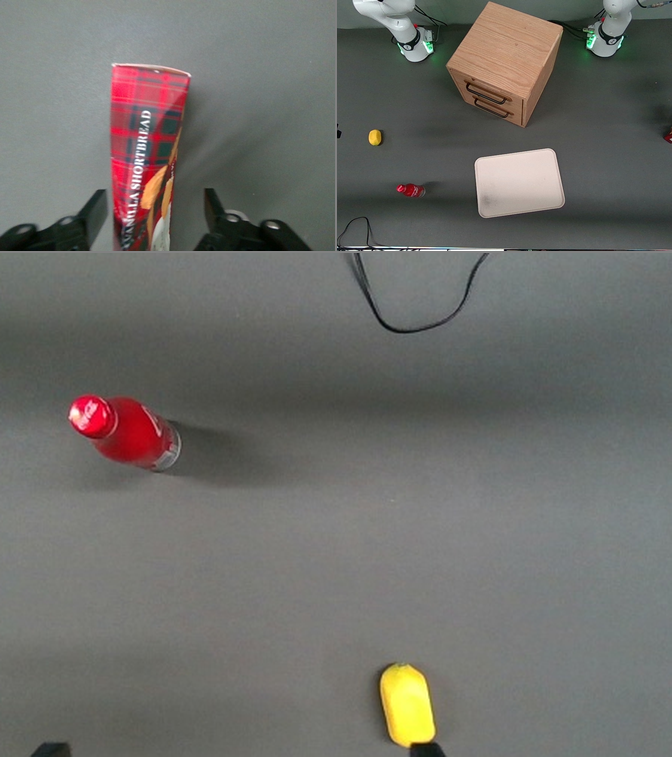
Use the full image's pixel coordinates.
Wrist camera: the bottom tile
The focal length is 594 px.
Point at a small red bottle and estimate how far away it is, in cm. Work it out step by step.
Position in the image: (127, 431)
Edge pixels: (105, 457), (143, 406)
Size in the image = √((143 − 105)² + (457 − 406)²) = 64 px
Physical size ≈ 5.2 cm
Depth = focal length × physical size / size in the image = 594 × 5.2 / 64 = 48.3 cm
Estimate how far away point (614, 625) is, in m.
0.614
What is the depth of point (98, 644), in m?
0.618
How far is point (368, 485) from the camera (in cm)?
59.8
